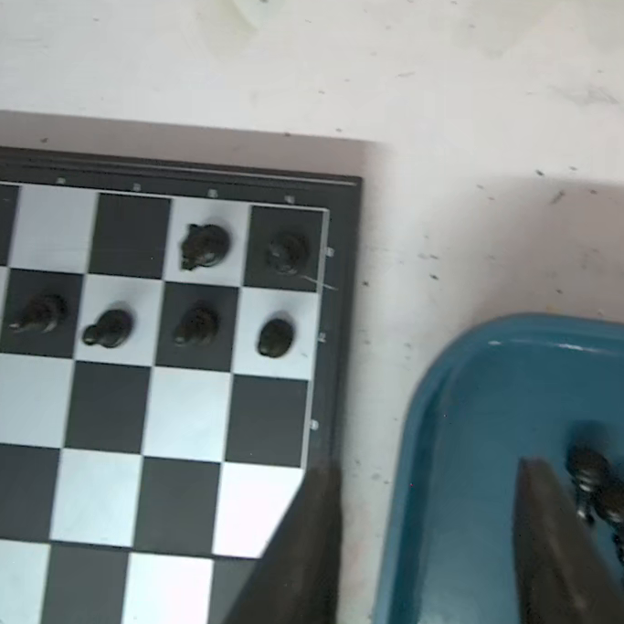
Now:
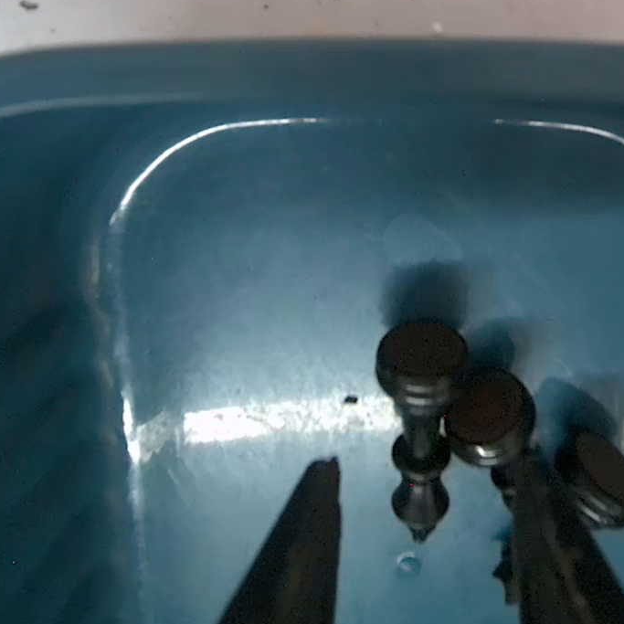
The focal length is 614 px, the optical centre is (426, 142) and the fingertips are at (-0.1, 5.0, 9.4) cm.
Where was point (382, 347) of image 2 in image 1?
[568, 457]
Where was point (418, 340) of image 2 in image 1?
[582, 456]
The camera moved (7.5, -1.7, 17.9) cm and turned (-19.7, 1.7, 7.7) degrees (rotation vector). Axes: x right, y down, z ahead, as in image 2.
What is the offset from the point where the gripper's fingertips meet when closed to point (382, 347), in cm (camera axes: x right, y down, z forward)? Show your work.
In image 1: (568, 457)
Lens distortion: small
Corrected for the turn = (568, 457) rotated by (19.7, -1.7, -7.7) degrees = (559, 204)
Shift in x = 559 - 382 = 177 px
Pixels from centre = 559 - 426 = 133 px
Depth = (focal length · move right - pixels from centre · move ahead) / shift = (614 · 7.5 - 133 · 17.9) / 177 = (4605 - 2380.7) / 177 = 2224.3 / 177 = 12.6 cm
Right of the camera ≈ -0.9 cm
Down from the camera ≈ 3.9 cm
Offset = (right, down, depth) - fingertips = (-0.9, 3.9, 12.6) - (-0.1, 5.0, 9.4) = (-0.8, -1.1, 3.2) cm
Would closing now pinch that exact spot? no
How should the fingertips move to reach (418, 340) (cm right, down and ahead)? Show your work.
In image 1: (582, 456)
Lens distortion: small
Corrected for the turn = (582, 456) rotated by (19.7, -1.7, -7.7) degrees = (572, 202)
Shift in x = 572 - 418 = 154 px
Pixels from centre = 572 - 426 = 146 px
Depth = (focal length · move right - pixels from centre · move ahead) / shift = (614 · 7.5 - 146 · 17.9) / 154 = (4605 - 2613.4) / 154 = 1991.6 / 154 = 12.9 cm
Right of the camera ≈ -0.2 cm
Down from the camera ≈ 3.9 cm
Offset = (right, down, depth) - fingertips = (-0.2, 3.9, 12.9) - (-0.1, 5.0, 9.4) = (-0.1, -1.1, 3.5) cm
Would closing now pinch that exact spot? no
